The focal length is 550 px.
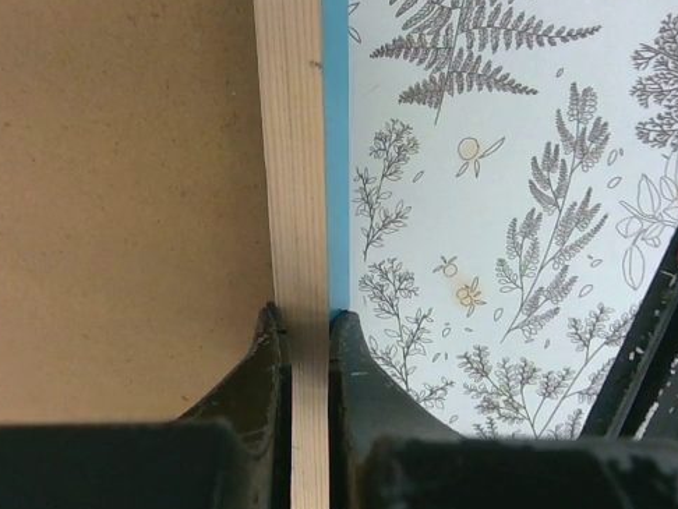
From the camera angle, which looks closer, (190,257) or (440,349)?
(190,257)

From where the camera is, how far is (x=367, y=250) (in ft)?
0.756

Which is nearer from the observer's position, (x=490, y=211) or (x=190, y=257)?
(x=190, y=257)

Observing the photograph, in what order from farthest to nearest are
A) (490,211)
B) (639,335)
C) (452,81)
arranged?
(639,335) > (490,211) > (452,81)

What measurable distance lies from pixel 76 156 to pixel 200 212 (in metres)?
0.042

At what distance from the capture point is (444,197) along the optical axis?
21.9 cm

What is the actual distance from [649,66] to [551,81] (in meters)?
0.033

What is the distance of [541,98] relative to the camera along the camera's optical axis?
201mm

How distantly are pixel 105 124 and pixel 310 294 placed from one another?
0.083 m

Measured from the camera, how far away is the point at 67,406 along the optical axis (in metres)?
0.204

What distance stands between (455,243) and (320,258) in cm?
11.4

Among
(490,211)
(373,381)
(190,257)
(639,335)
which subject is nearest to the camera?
(373,381)

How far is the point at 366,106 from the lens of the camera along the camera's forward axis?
0.206 metres

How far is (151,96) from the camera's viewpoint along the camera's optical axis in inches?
5.98

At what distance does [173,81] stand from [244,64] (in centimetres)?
2.2

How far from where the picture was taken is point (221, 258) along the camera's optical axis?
16.7cm

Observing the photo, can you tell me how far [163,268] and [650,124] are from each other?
18.1 cm

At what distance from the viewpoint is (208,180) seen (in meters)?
0.158

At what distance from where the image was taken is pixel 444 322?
0.798ft

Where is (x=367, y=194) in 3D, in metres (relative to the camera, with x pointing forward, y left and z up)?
(0.221, -0.011, 0.024)

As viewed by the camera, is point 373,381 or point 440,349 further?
point 440,349

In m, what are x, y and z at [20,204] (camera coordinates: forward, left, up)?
(0.173, 0.104, 0.016)

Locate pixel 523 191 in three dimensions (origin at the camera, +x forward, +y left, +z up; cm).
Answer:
(21.6, -7.2, 2.5)
